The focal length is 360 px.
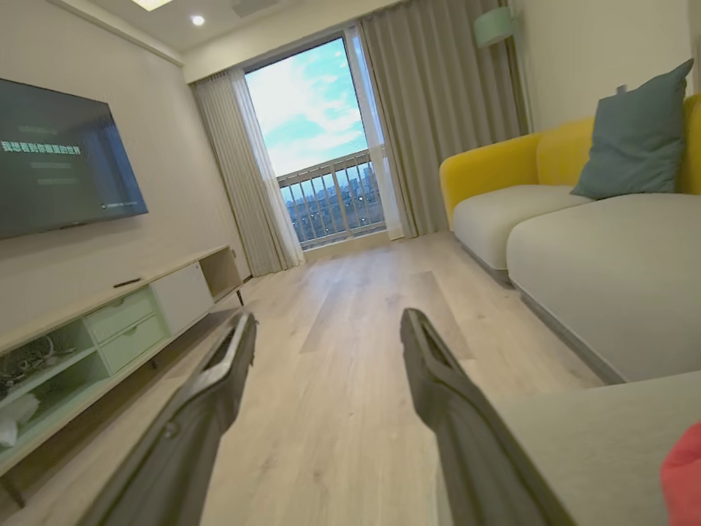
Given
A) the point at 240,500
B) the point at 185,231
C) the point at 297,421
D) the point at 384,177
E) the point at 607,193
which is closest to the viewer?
the point at 240,500

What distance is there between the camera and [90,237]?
6.517ft

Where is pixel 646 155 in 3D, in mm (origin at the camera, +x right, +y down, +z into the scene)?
(1063, -388, 1364)

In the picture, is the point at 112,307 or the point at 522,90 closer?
the point at 112,307

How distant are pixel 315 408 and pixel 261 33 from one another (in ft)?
11.908

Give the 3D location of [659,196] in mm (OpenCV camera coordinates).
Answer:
(1041, -226, 1285)

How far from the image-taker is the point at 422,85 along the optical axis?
3.544 m

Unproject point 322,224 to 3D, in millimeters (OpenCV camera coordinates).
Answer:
(-325, -433, 4141)

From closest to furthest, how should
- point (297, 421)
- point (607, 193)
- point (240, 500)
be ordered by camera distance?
point (240, 500)
point (297, 421)
point (607, 193)

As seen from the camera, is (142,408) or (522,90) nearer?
(142,408)

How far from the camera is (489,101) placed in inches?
139.97

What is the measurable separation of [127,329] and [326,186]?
2.788m

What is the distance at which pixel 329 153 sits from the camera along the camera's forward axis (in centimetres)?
397.7

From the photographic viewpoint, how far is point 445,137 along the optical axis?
3650 mm

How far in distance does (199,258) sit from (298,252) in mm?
1742

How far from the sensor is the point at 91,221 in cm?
193.6

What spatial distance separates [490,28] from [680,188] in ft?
8.231

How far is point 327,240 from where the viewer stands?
13.692 ft

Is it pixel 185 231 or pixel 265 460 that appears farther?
pixel 185 231

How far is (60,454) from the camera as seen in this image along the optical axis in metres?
1.345

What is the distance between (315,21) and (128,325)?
3235 mm

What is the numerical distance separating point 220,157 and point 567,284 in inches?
140.20

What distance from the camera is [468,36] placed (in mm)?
3430
